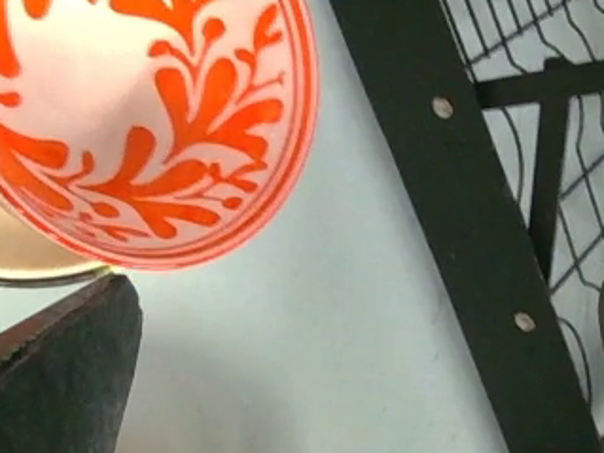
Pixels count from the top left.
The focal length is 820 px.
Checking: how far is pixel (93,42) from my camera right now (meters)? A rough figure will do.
0.25m
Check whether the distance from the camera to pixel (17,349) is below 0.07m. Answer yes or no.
no
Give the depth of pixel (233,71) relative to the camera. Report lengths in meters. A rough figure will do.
0.26m
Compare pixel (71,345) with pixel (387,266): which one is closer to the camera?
pixel (71,345)
